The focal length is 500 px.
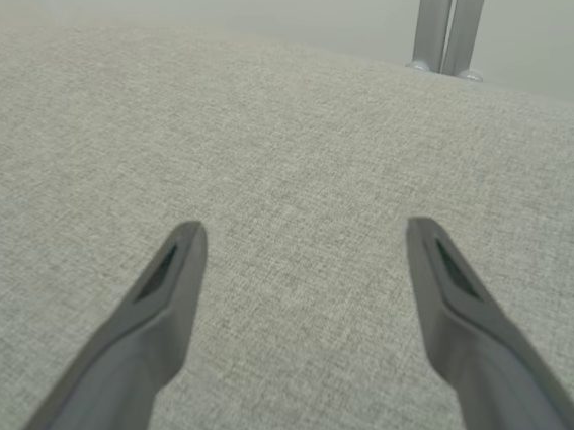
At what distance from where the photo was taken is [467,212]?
19.2 cm

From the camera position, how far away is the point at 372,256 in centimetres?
17.5

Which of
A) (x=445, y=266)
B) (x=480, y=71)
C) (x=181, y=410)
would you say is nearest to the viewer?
(x=445, y=266)

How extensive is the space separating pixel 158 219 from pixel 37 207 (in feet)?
0.170

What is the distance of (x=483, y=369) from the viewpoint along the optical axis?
7.4 centimetres

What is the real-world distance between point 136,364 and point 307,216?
0.402ft

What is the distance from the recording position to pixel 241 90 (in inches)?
11.08

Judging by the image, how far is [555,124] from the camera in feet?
0.836

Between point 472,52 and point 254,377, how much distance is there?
57.7cm

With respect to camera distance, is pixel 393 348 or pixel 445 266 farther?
pixel 393 348

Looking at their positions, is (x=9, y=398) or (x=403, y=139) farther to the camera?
(x=403, y=139)

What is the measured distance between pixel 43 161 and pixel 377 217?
15.2cm

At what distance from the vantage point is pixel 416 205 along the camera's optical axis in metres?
0.196

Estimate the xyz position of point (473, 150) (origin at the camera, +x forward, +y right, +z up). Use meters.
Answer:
(0.231, 0.086, 0.030)

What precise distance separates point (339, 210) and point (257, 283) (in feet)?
0.155

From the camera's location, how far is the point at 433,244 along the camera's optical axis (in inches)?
3.85

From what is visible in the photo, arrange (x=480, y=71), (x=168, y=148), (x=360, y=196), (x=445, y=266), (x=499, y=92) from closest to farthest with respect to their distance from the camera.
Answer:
(x=445, y=266), (x=360, y=196), (x=168, y=148), (x=499, y=92), (x=480, y=71)

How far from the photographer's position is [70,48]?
0.340m

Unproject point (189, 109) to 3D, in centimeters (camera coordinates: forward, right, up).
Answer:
(26.2, -5.1, 5.6)

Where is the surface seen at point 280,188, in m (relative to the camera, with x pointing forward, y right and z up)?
(0.206, -0.002, 0.011)

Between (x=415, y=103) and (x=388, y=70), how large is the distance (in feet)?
0.166

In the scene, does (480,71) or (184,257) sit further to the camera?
(480,71)

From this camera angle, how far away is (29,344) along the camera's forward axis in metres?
0.152
